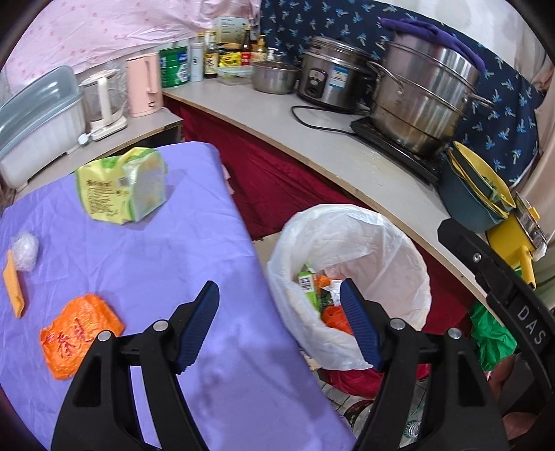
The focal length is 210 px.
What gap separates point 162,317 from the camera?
0.216 meters

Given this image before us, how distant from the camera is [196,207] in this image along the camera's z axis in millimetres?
338

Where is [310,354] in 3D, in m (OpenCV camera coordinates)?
(0.038, 0.153, 0.217)

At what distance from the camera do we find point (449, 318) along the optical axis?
41.2 centimetres

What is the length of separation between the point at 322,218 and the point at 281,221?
0.385m

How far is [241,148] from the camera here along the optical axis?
639mm

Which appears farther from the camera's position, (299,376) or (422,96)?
(422,96)

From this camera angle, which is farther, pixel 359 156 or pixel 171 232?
pixel 359 156

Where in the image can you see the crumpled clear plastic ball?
(24,250)

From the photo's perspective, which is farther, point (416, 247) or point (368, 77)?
point (368, 77)

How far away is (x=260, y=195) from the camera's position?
2.392 ft

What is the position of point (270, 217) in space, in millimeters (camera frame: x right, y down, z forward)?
(-28, -28, 758)

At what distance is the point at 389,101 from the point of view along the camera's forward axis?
16.17 inches

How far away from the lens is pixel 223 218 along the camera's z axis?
33.5cm

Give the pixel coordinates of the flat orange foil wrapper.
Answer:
[78, 341]

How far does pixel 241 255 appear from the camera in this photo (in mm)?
298

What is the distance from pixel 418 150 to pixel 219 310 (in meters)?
0.575

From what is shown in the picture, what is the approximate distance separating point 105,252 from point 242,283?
0.222 metres

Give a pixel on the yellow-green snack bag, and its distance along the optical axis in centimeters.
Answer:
(121,183), 25.6 centimeters

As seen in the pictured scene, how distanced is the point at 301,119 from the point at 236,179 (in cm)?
34.2

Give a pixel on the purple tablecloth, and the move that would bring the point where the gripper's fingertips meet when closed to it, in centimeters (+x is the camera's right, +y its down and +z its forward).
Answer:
(138, 250), offset (-20.6, 0.2, 13.5)
